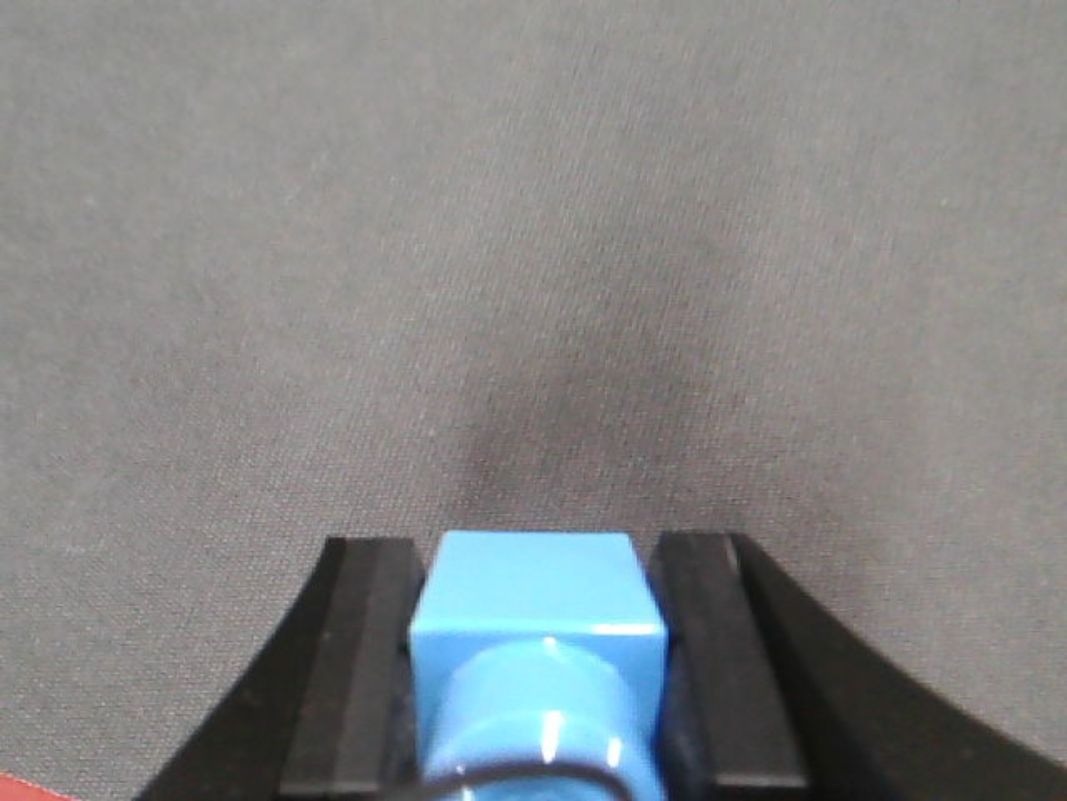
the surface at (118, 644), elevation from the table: 0 millimeters
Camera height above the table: 272 millimeters
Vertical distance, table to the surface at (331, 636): 179 millimeters
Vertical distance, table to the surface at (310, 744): 193 millimeters
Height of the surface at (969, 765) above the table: 199 millimeters
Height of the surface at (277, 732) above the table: 191 millimeters
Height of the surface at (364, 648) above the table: 181 millimeters
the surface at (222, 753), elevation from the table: 193 millimeters
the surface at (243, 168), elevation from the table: 0 millimeters
